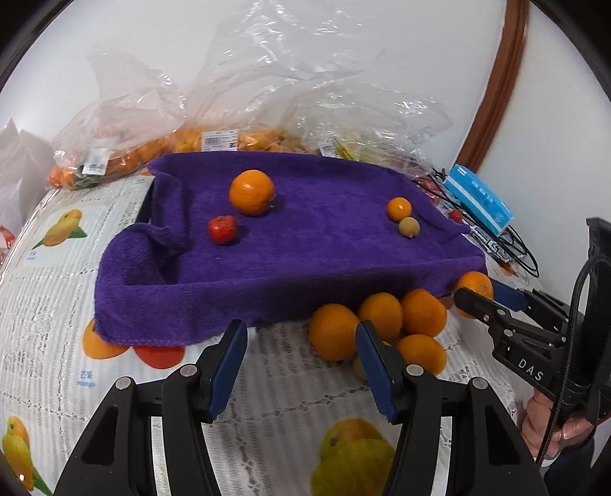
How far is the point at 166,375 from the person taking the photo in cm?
10.9

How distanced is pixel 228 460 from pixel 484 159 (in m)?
0.80

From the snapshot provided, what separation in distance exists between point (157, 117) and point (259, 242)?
7.37 inches

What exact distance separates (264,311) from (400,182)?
0.954 feet

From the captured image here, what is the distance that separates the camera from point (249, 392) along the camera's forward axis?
4.56 inches

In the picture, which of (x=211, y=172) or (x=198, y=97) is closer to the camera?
(x=198, y=97)

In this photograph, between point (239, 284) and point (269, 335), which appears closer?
point (239, 284)

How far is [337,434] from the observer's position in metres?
0.11

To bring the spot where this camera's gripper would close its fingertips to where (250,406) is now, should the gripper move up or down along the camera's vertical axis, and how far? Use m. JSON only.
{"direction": "down", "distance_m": 0.043}

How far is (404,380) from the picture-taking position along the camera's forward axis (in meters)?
0.07

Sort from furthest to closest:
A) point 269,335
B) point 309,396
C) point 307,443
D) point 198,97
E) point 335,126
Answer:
point 335,126
point 198,97
point 269,335
point 309,396
point 307,443

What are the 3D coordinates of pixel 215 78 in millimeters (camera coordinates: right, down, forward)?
(-83, -179, 161)

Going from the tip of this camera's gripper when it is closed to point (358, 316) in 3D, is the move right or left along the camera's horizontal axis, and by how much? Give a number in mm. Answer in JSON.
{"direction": "right", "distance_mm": 38}

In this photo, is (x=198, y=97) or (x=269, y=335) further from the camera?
(x=198, y=97)

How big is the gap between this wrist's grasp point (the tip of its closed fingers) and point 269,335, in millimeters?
26

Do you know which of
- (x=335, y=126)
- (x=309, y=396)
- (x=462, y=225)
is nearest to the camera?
(x=309, y=396)

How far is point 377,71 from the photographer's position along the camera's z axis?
1.094ft

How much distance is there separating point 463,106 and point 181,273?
2.376 ft

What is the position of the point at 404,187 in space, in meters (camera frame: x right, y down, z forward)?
(0.151, -0.112, 0.307)

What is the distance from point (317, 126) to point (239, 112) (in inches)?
4.41

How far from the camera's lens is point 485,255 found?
284mm

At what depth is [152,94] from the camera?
0.16 m

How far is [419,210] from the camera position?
0.28 meters

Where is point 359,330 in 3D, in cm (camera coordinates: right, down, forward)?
(2.7, 3.1, 10.5)

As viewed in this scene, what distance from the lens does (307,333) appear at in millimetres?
151

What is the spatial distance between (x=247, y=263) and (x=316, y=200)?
131 millimetres

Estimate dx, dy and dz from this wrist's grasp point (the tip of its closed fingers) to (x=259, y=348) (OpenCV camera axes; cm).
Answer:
(-2.6, 1.7, 0.6)
